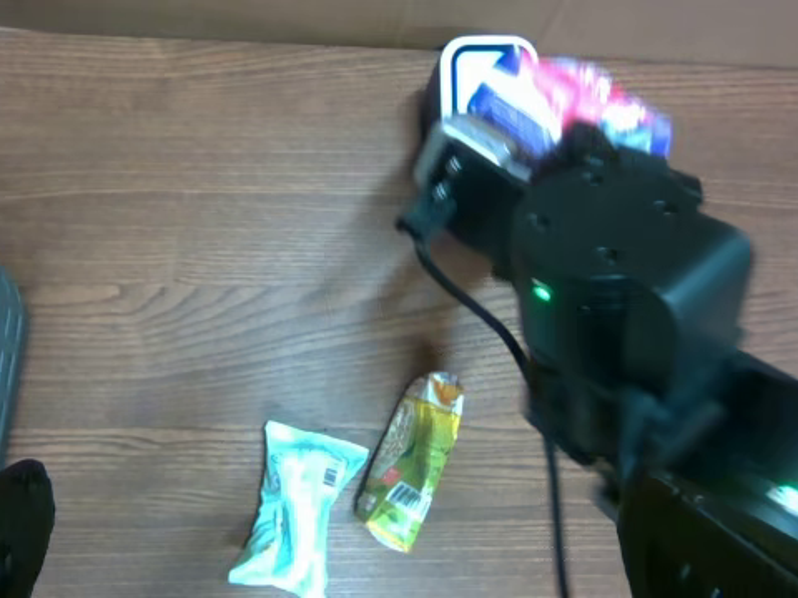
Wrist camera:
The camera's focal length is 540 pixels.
Query: where's the green snack packet at [396, 495] from the tool tip, lateral vertical and depth
(A) left by 5.1cm, up by 23.9cm, forward by 23.0cm (B) left by 5.1cm, down by 23.9cm, forward by 23.0cm (C) right by 5.1cm, down by 23.9cm, forward by 23.0cm (D) right by 5.1cm, up by 23.9cm, forward by 23.0cm
Result: C
Query: If we only count the gripper's forward direction, how far is the teal packet at [315, 462] from the fingertips?
(A) 14.6cm (B) 26.0cm
Result: B
Query: Sideways move to line up with the teal packet at [315, 462], please. Give it in centimeters.
Result: left by 1.1cm
